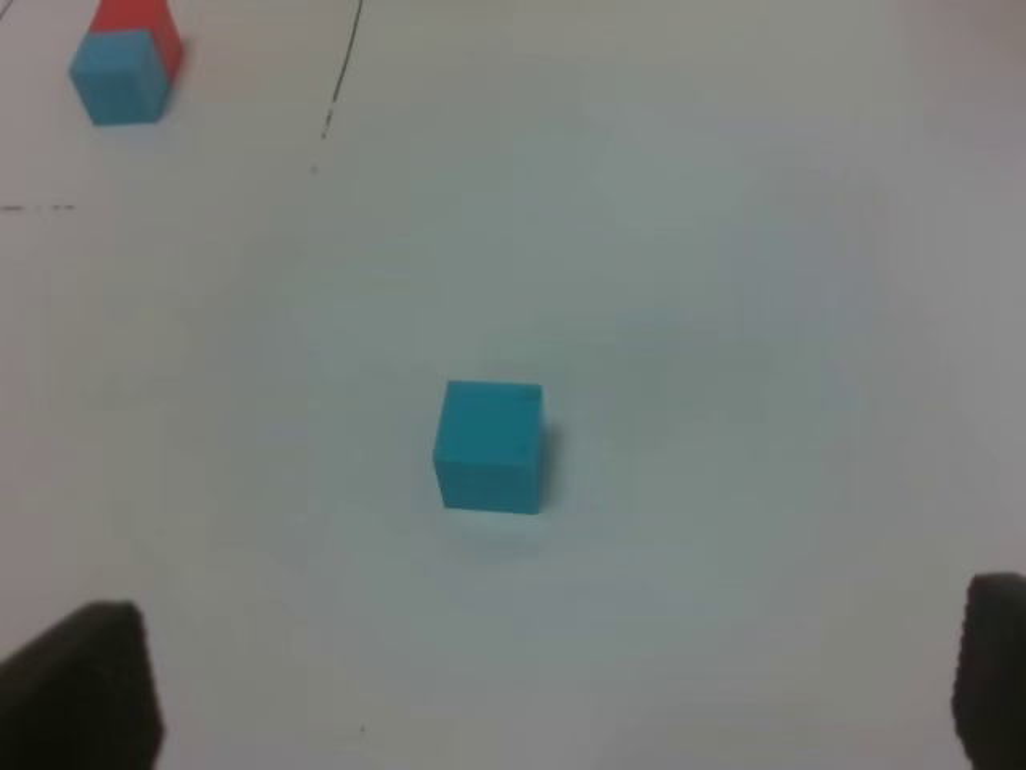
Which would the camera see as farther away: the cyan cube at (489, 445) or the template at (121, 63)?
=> That would be the template.
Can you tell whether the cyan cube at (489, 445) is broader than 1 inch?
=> Yes.
